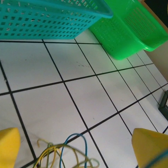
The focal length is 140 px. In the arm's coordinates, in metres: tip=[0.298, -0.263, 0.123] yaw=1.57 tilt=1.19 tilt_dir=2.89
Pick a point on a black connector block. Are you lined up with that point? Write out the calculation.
Black connector block: pixel (165, 110)
Going straight down, the gripper lands at: (27, 160)
Offset right in the picture ~ 0.363 m
Offset up in the picture ~ 0.154 m
Picture right, in the arm's axes = (cos(yaw), sin(yaw)) = (cos(1.57), sin(1.57)) = (0.001, 1.000)
Picture up, in the arm's axes = (-sin(yaw), cos(yaw)) = (-1.000, 0.001)
Move = offset right * picture right + offset up * picture up = 0.363 * (0.001, 1.000) + 0.154 * (-1.000, 0.001) = (-0.154, 0.363) m
Target = tip + move = (0.298, -0.263) + (-0.154, 0.363) = (0.144, 0.100) m
Distance to move = sqrt((-0.154)**2 + 0.363**2) = 0.394 m
Lined up (within 0.02 m)? 0.394 >= 0.02, so no
